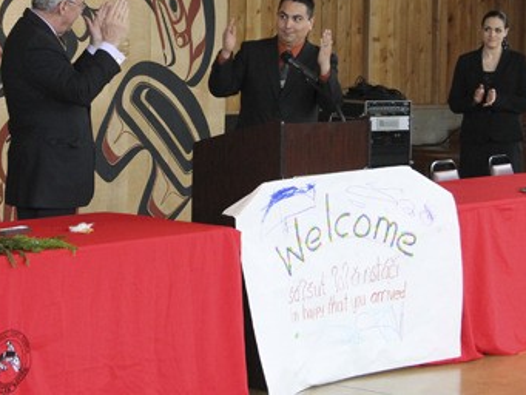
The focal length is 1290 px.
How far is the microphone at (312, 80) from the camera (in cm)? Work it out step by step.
Edges: (288, 51), (332, 119)
Real span across the line of sight ≈ 30.0 cm
Span in the image = sqrt((332 - 288)^2 + (119 - 51)^2) = 81 px
Depth = focal length * real span / span in the image = 1290 * 30.0 / 81 = 477.8 cm
